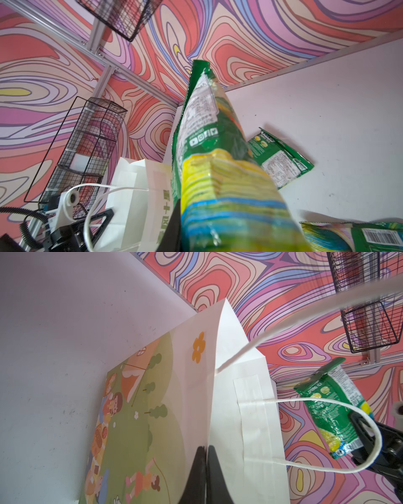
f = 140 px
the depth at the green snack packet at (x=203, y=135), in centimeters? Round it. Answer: Roughly 7 centimeters
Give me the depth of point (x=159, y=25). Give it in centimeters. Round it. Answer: Roughly 45 centimeters
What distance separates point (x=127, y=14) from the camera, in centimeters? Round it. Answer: Roughly 43 centimeters
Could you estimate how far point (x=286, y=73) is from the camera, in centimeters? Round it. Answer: Roughly 44 centimeters
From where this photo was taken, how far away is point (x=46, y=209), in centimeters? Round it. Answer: Roughly 32 centimeters
